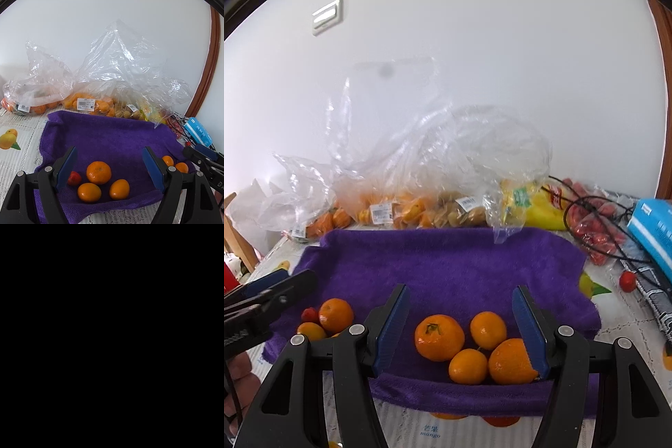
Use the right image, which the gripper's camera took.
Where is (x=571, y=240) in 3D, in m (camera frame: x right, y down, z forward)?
(0.180, 0.023, 0.272)

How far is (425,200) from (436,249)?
10.2 cm

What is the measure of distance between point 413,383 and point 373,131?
1.035ft

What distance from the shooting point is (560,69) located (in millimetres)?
283

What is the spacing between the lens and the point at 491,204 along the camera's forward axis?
0.264 m

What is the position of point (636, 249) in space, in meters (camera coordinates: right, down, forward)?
(0.266, 0.033, 0.211)

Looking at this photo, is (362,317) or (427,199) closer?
(362,317)

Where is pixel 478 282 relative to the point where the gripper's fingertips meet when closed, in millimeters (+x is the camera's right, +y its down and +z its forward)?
(27, 27, 119)

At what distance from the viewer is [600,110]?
0.305 meters

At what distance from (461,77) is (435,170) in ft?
0.675

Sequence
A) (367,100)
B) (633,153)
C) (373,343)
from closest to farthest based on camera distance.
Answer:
(373,343), (367,100), (633,153)

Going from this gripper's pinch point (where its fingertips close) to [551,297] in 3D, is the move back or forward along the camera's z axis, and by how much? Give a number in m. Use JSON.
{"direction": "forward", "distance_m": 0.057}

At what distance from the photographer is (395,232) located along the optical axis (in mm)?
306

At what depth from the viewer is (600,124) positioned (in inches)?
12.58

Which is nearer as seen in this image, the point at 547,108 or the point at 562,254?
the point at 562,254

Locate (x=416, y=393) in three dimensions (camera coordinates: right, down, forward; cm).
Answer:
(-2.7, 12.9, 12.2)

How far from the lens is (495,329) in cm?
16.3

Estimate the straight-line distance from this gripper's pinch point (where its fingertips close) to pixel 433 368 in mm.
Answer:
98

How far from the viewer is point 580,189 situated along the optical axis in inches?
13.24

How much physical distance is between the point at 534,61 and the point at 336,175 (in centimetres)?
38.9

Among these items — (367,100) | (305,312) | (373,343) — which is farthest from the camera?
(367,100)

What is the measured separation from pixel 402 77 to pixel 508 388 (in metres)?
0.379

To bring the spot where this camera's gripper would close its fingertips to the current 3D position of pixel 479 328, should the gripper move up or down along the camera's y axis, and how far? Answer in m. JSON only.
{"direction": "down", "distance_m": 0.049}

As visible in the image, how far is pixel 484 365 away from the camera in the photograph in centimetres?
13.8

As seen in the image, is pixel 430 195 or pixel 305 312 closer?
pixel 305 312

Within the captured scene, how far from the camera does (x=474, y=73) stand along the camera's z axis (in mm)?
324

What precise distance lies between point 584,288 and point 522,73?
37.6 centimetres
